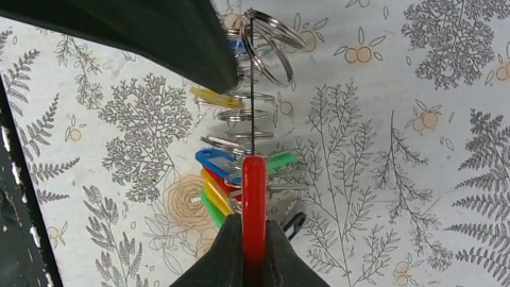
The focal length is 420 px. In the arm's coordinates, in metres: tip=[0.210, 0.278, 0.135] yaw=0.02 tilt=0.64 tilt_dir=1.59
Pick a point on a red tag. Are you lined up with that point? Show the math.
Red tag: at (254, 192)
Where the gripper would land if lowered vertically: (259, 156)
Gap right in the picture ≈ 0.000 m
Gap up in the picture ≈ 0.023 m (measured in the arm's xy plane; from this camera angle, the point appears below the landing spot)
Picture right, in the arm's axes = (cos(yaw), sin(yaw)) = (cos(0.02), sin(0.02)) = (1.000, 0.020)
Picture up, in the arm's axes = (-sin(yaw), cos(yaw)) = (-0.020, 1.000)
Move = gap right * picture right + gap up * picture up = 0.000 * (1.000, 0.020) + 0.023 * (-0.020, 1.000) = (0.000, 0.023) m
Target = tip + move = (0.210, 0.278) + (0.000, 0.023) = (0.210, 0.301) m
Distance to move = sqrt(0.000^2 + 0.023^2) = 0.023 m
Lined up (within 0.02 m)? 0.023 >= 0.02, so no
